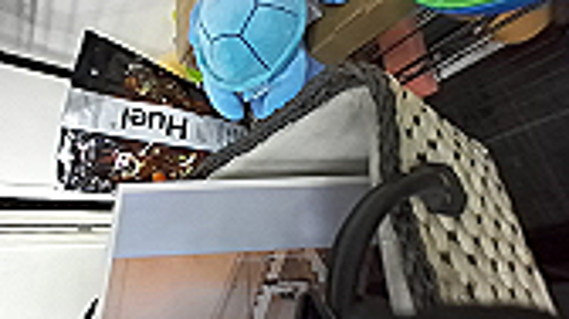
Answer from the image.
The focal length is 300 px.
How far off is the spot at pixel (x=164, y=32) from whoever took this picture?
I'd say 687 mm.

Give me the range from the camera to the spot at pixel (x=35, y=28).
About 649 mm from the camera.

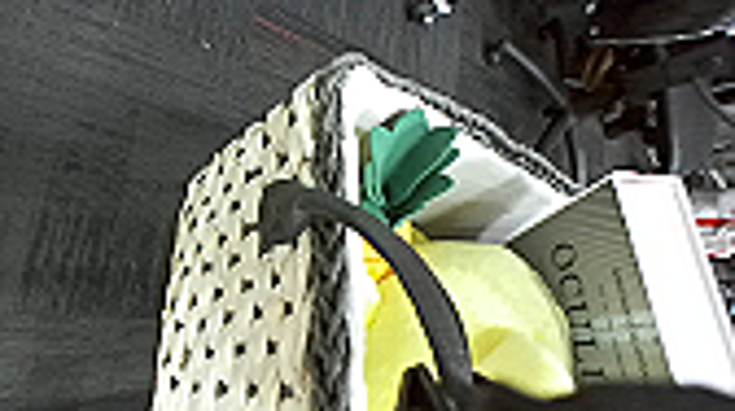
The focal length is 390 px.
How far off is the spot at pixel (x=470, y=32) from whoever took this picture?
I'd say 1204 mm.

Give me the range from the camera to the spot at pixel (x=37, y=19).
About 551 mm from the camera.

